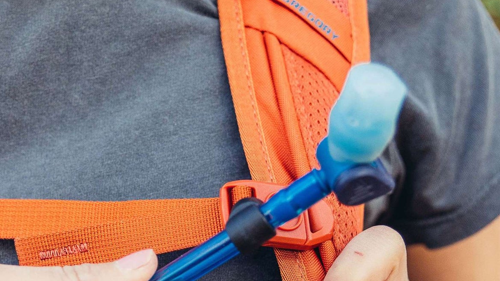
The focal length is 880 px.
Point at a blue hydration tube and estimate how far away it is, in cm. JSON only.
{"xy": [334, 174], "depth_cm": 31.9}
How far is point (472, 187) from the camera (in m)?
0.52
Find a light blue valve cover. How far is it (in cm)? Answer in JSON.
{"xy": [365, 113], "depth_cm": 29.2}
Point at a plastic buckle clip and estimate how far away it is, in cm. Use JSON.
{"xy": [290, 230], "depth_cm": 38.1}
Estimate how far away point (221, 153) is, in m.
0.41
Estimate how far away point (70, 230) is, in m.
0.39
